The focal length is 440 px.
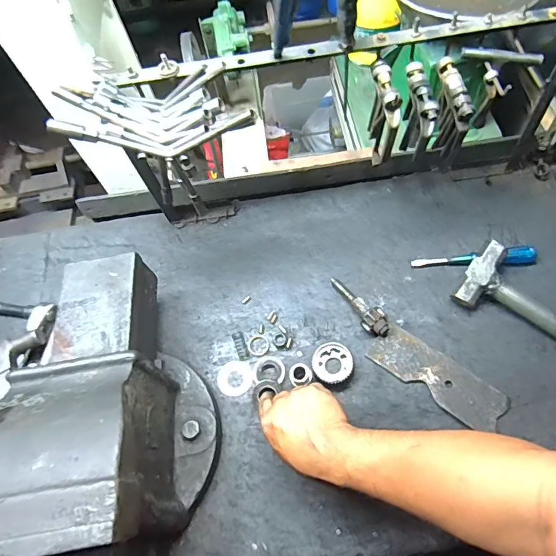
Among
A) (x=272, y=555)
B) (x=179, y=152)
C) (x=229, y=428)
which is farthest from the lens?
(x=229, y=428)

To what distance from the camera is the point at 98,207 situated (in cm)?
83.5

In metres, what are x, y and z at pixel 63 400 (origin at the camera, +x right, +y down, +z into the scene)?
(-0.219, 0.124, 0.480)

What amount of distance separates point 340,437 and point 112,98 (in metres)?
0.481

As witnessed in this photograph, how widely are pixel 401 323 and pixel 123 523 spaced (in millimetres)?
464

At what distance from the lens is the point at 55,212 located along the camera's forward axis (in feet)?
3.730

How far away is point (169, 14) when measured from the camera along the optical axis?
236.3 cm

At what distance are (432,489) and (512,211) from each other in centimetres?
54.2

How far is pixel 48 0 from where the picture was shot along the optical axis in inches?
25.01

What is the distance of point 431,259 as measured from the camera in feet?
2.352

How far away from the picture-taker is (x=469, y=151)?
76.9 centimetres

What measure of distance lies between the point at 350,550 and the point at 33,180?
1008 millimetres

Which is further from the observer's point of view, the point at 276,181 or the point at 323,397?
the point at 276,181

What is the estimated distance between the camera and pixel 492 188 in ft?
2.559

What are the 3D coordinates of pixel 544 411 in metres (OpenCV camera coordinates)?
(0.378, 0.188, 0.609)

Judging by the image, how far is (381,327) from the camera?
665mm

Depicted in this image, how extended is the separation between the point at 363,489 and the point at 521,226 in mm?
526

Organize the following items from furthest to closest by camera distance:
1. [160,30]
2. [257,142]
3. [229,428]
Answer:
[160,30]
[257,142]
[229,428]

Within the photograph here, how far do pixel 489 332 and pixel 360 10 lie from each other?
731 mm

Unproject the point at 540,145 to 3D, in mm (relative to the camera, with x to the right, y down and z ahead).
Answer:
(472, -239, 738)

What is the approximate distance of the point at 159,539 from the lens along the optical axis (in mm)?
574

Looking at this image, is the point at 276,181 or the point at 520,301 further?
the point at 276,181

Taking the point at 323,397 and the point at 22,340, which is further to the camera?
the point at 22,340
